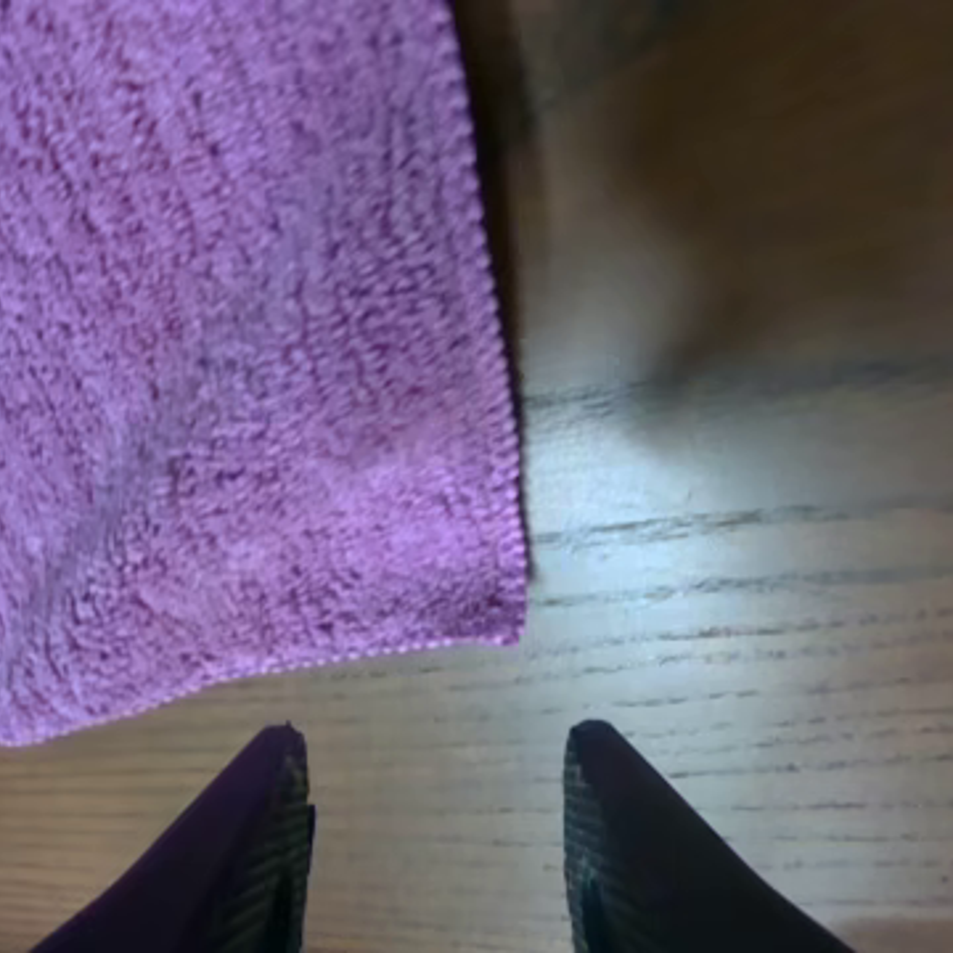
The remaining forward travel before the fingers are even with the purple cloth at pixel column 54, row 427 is 6.1 centimetres.
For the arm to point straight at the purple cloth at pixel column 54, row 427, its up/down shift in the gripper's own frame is 1.9 centimetres up.
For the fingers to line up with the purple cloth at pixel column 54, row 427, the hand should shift 6.2 centimetres to the left.
